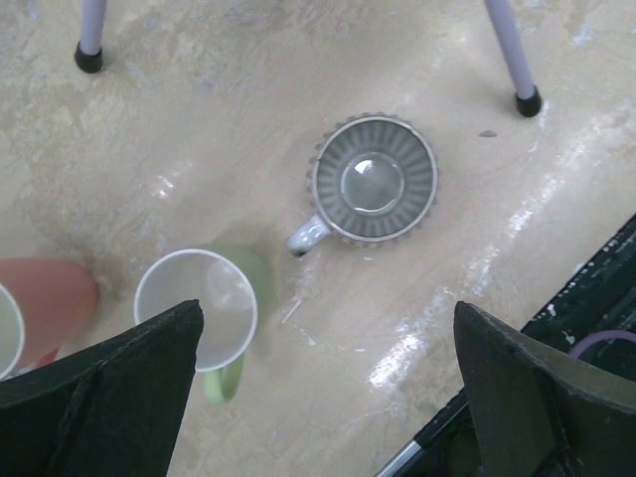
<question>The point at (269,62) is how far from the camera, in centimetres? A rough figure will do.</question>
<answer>Looks like 36 centimetres.</answer>
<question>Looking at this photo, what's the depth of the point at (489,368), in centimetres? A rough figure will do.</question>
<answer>It's 11 centimetres away.</answer>
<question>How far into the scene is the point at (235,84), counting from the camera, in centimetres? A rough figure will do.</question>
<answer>Estimated at 37 centimetres.</answer>
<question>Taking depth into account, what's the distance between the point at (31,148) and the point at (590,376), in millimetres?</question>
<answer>I get 443 millimetres.</answer>
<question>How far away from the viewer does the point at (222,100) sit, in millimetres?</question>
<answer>Roughly 369 millimetres from the viewpoint.</answer>
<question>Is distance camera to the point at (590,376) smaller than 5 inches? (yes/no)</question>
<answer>yes</answer>
